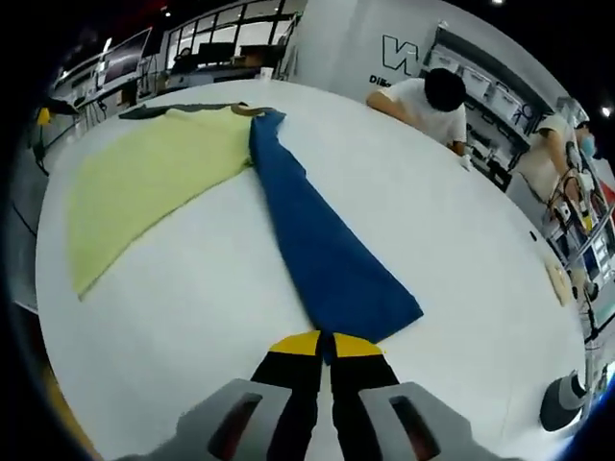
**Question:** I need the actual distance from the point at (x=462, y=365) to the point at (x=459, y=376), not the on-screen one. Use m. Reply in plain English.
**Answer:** Somewhere around 0.013 m.

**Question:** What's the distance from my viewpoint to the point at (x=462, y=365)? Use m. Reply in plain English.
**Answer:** 0.128 m, roughly.

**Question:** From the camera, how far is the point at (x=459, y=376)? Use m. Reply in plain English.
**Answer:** About 0.119 m from the camera.

